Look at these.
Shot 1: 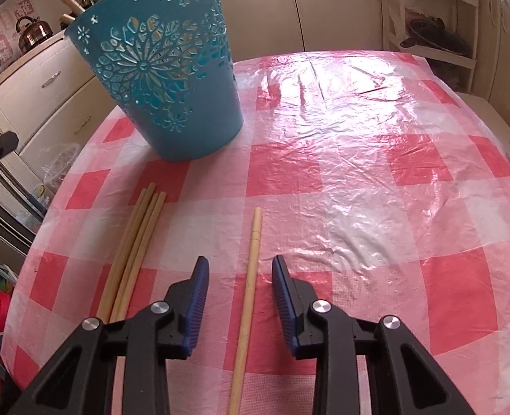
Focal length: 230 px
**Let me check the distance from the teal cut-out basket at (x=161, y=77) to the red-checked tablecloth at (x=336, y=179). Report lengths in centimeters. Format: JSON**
{"result_cm": 14.3}

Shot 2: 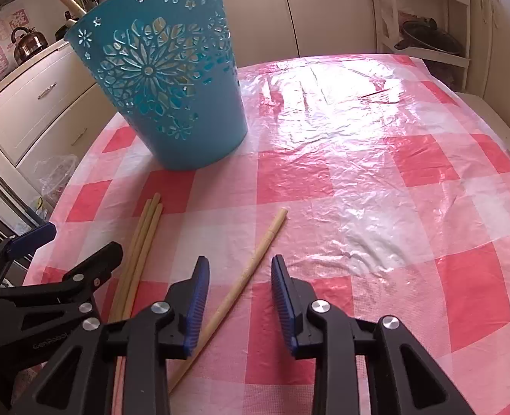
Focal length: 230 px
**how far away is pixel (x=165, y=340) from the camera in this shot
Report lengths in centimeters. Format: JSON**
{"result_cm": 6.2}

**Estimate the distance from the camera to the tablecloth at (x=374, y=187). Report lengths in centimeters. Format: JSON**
{"result_cm": 14.8}

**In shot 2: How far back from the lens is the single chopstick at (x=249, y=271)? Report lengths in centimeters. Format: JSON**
{"result_cm": 13.1}

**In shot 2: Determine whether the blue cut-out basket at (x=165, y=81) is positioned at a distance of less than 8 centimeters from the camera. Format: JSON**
{"result": false}

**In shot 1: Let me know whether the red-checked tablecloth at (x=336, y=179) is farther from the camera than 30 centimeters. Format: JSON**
{"result": false}

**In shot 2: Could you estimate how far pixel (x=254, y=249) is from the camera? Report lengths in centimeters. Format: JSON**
{"result_cm": 14.2}

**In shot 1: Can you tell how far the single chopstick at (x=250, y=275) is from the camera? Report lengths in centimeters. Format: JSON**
{"result_cm": 13.1}

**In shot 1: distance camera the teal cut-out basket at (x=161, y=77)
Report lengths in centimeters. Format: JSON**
{"result_cm": 13.4}

